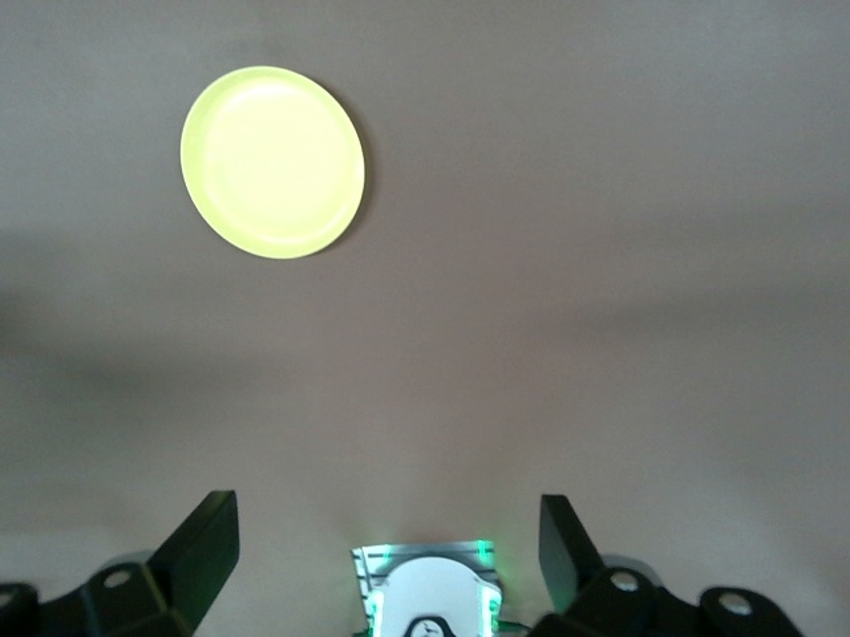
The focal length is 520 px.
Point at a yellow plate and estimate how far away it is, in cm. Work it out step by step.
Pixel: (270, 145)
Edges: (203, 93), (342, 232)
Apparent size = √((342 - 203)² + (232 - 93)²) = 197 px
Real size ≈ 18.6 cm
Distance from the camera = focal length · real size / apparent size = 520 · 18.6 / 197 = 49.1 cm
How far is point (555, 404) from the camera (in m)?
0.616
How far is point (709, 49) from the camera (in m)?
0.473
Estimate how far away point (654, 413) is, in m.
0.616
